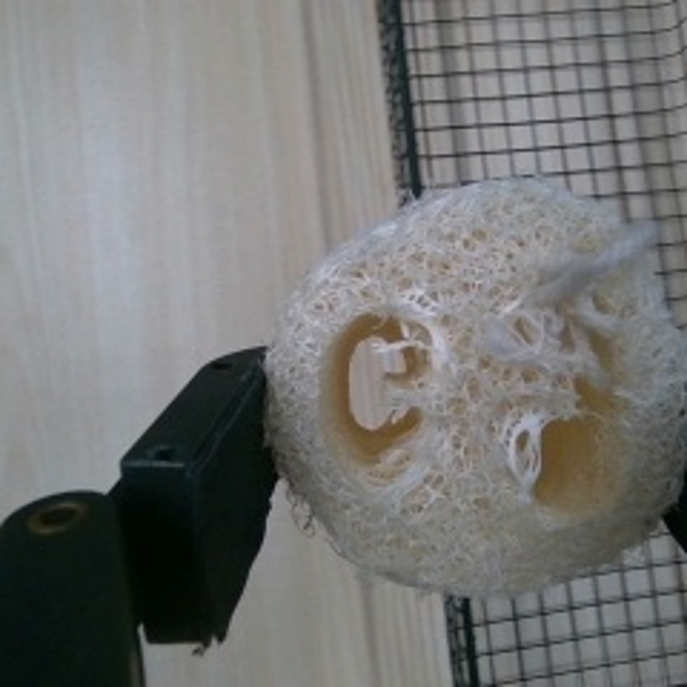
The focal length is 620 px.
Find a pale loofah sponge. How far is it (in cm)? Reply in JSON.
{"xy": [490, 493], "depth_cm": 7.6}
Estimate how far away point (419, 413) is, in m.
0.078
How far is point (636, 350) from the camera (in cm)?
7.4
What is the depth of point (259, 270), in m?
0.274
